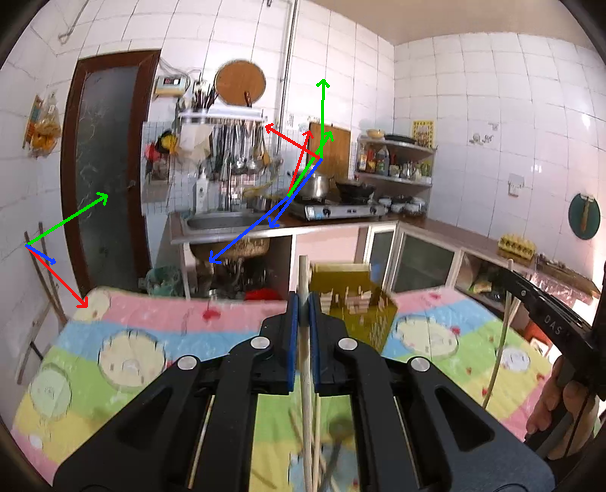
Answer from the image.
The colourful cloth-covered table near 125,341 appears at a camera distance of 0.32 metres.
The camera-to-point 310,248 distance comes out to 1.39 metres.
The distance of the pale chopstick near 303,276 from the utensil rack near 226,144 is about 1.47 metres.
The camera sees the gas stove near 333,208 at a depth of 1.42 metres.
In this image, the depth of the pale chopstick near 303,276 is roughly 0.13 metres.
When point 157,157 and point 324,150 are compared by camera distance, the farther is point 324,150.
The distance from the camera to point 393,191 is 2.27 metres.
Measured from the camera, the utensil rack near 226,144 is 1.36 metres away.
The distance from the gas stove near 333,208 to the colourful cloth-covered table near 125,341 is 1.28 metres.
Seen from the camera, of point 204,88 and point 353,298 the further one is point 204,88.
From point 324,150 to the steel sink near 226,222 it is 1.04 metres.
